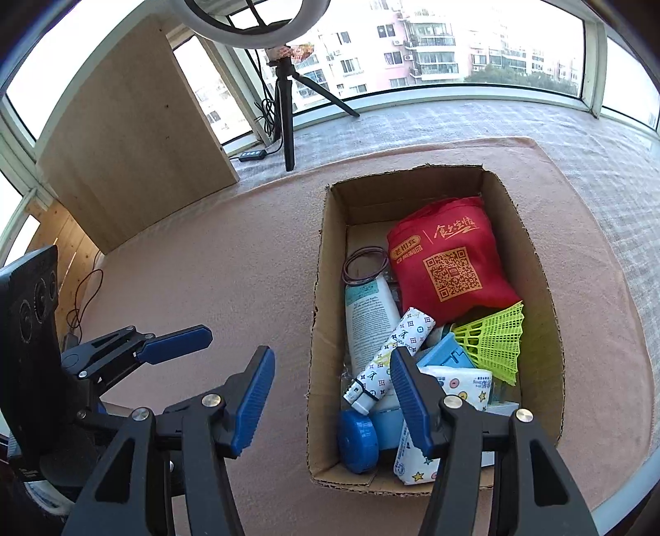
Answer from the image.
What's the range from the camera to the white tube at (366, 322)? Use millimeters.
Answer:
199 mm
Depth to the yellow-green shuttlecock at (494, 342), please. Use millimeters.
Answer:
144 mm
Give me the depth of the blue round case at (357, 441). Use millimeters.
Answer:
143 mm
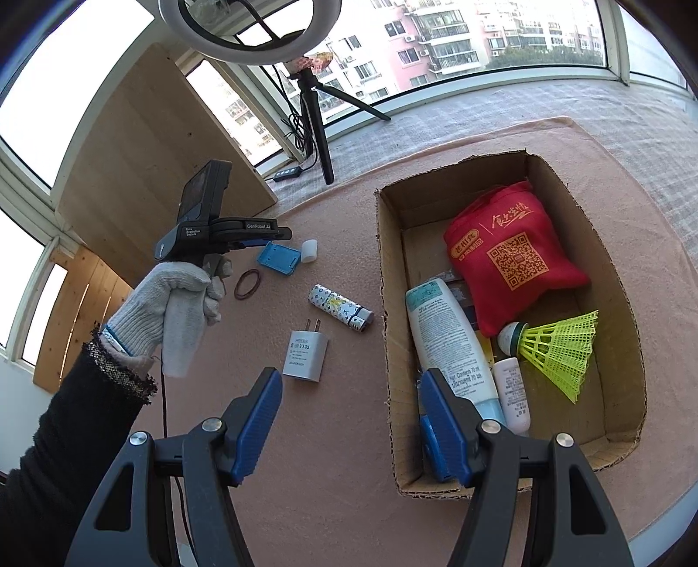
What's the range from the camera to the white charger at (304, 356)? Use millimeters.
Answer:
254 mm
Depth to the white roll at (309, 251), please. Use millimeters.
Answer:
338 mm
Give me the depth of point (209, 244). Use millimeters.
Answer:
246 mm
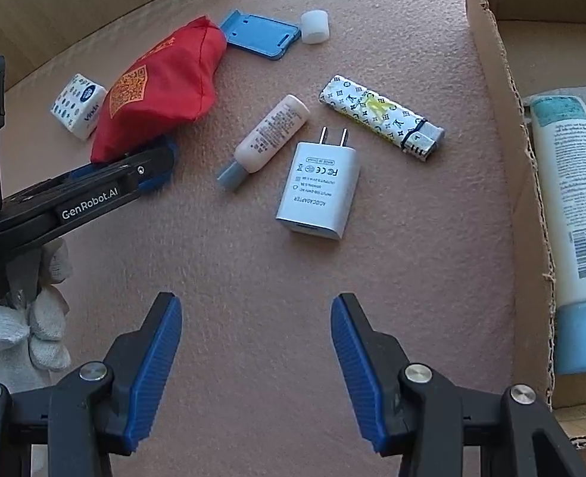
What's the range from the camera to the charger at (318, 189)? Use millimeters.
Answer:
191 mm
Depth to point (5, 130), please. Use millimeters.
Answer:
421 mm
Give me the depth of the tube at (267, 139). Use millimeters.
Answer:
219 mm
